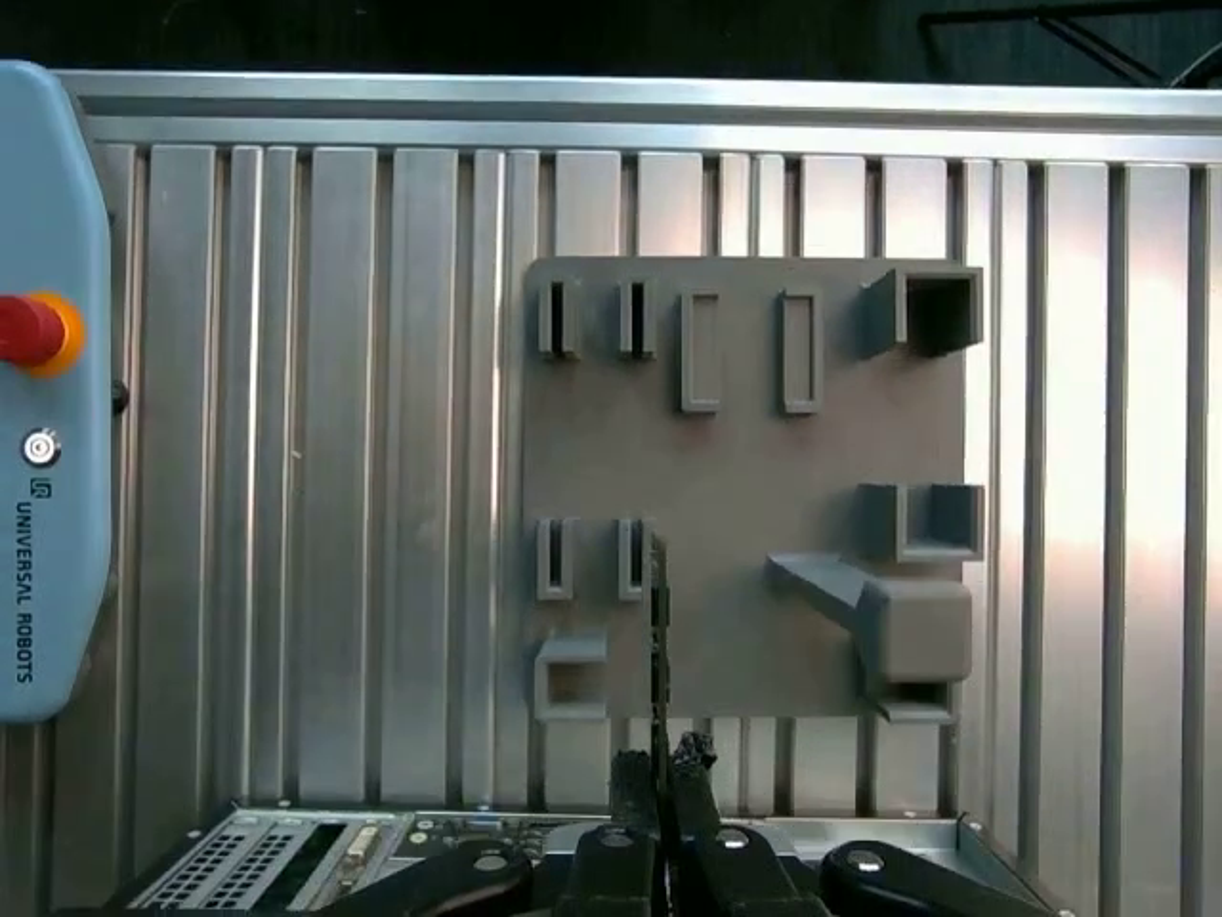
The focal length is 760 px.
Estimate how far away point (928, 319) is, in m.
0.357
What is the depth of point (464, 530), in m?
0.364
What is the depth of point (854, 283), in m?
0.358
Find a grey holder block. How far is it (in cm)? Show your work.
Position in the image: (930, 514)
Edge pixels: (860, 523), (982, 523)
Apparent size = 982 - 860 = 122 px
Physical size ≈ 5.2 cm
Depth = focal length × physical size / apparent size = 760 × 5.2 / 122 = 32.4 cm
